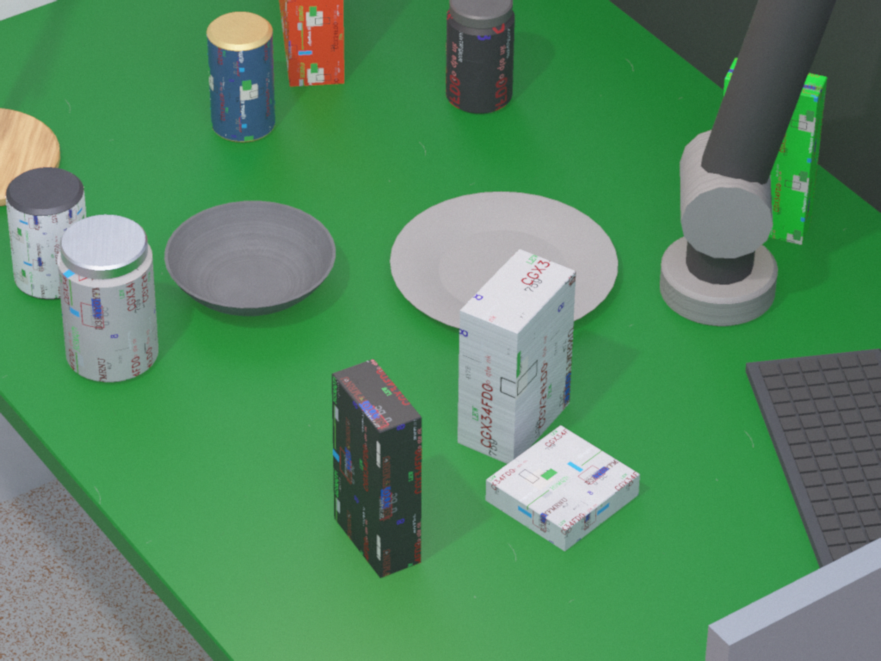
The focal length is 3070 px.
Pick the nearer of the surface at (649, 651) and the can at (241, 77). Tell me briefly.
Going with the surface at (649, 651).

Between the surface at (436, 110) and the box at (562, 487), which is nearer the lens? Tell me briefly.
The box at (562, 487) is closest.

What's the depth to the surface at (452, 69)? Roughly is fine. Tell me briefly.
It's 3.2 meters away.

What's the depth to the surface at (32, 143)? Roughly is fine. Tell me briefly.
Close to 3.1 meters.

What's the camera's distance to the surface at (249, 252)? Roughly is fine. Tell me briefly.
I'd say 3.0 meters.

dist the box at (562, 487) to the surface at (5, 184)? Roughly is fine. Tell me briefly.
It's about 0.7 meters.

So how far away from us is the surface at (5, 184) in this picture? Roughly is fine. Tell me briefly.
Looks like 3.1 meters.

